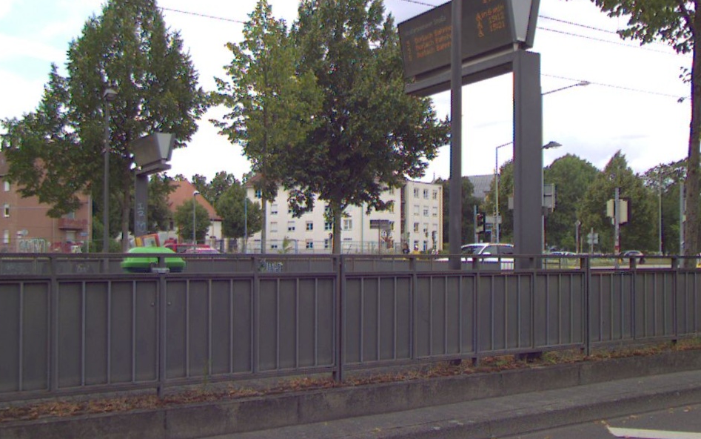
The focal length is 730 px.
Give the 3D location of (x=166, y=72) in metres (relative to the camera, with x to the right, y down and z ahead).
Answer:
(-7.30, -5.59, 28.72)

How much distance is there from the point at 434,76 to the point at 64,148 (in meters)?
22.2

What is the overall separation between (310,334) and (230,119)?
13.6m

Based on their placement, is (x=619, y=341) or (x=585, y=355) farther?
(x=619, y=341)

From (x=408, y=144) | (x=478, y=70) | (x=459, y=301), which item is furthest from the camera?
(x=408, y=144)

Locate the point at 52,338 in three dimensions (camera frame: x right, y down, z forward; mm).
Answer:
(-1862, 712, 4438)

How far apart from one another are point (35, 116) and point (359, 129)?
1364 centimetres

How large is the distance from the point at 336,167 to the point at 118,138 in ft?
31.0

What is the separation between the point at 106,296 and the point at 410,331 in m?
2.47

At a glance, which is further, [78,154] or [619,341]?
[78,154]

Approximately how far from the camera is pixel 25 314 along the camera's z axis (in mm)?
4378

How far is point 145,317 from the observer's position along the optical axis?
4.77 m

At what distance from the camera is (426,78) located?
8041mm

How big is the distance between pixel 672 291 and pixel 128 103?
26177mm

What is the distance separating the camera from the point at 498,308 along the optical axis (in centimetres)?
658

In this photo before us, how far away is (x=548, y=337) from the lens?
6.89 metres

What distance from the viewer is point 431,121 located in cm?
3517

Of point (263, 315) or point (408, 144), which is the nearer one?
point (263, 315)

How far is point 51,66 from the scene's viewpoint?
2723 cm

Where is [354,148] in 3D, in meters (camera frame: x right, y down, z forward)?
(0.13, -3.31, 35.52)

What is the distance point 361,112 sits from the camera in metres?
30.4

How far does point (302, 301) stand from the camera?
545 cm

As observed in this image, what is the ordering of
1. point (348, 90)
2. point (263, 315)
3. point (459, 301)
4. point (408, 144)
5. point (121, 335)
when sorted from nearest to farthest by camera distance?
point (121, 335)
point (263, 315)
point (459, 301)
point (348, 90)
point (408, 144)
